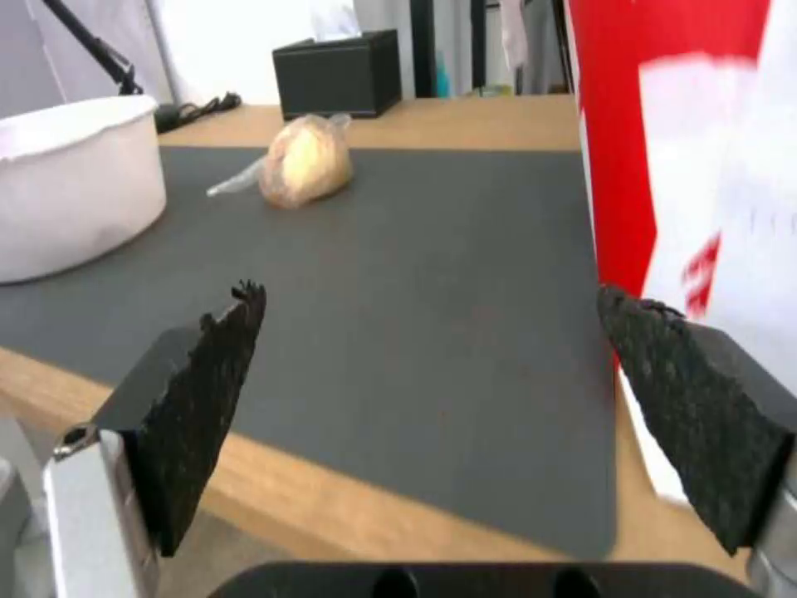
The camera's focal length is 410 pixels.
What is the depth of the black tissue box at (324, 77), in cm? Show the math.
Physical size ≈ 22.9 cm
Endpoints: (277, 82), (399, 71)
Size in the image = √((399 - 277)² + (82 - 71)²) = 122 px
Distance from the camera = focal length × physical size / size in the image = 410 × 22.9 / 122 = 77.0 cm
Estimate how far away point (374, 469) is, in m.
0.201
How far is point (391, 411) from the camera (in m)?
0.227
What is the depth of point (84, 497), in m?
0.063
